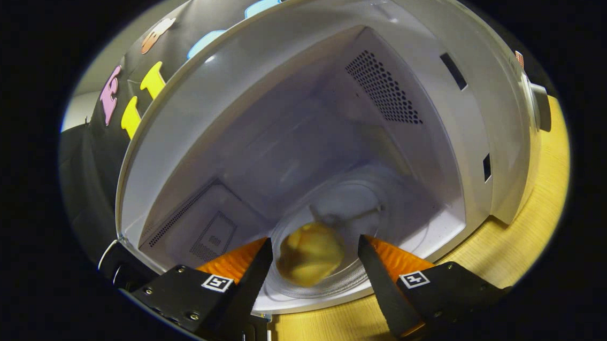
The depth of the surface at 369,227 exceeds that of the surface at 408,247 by 1.8 in.
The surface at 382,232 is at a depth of 5.7 in.
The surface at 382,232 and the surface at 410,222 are 1.2 in apart.
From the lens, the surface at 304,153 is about 10.3 in away.
